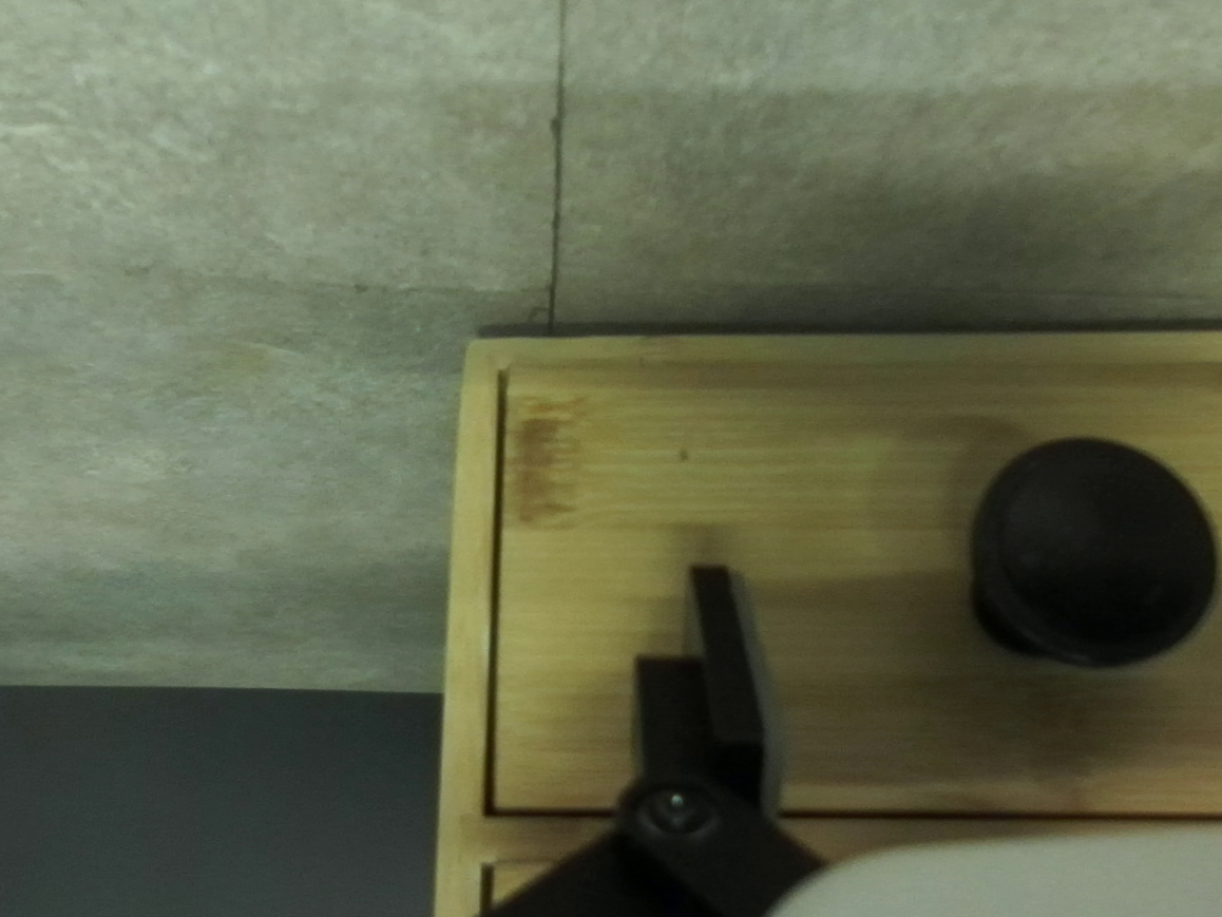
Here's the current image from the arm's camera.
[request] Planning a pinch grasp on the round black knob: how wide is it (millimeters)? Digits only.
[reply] 32
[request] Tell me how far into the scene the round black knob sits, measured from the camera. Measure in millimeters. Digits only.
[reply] 154
